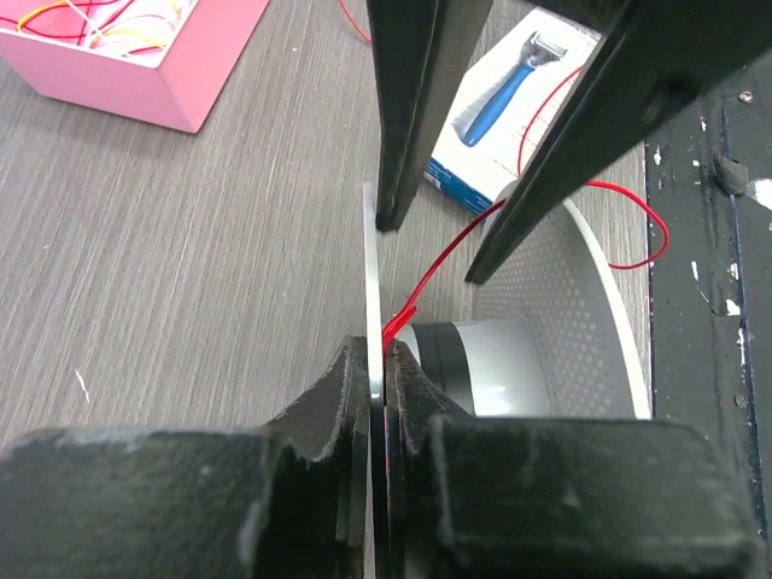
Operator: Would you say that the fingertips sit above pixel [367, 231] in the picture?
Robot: No.
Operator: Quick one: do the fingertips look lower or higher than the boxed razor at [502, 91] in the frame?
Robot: Lower.
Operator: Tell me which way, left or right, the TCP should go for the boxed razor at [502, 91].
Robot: Right.
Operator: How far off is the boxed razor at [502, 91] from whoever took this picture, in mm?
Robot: 339 mm.
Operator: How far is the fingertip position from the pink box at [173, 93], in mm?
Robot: 281 mm.
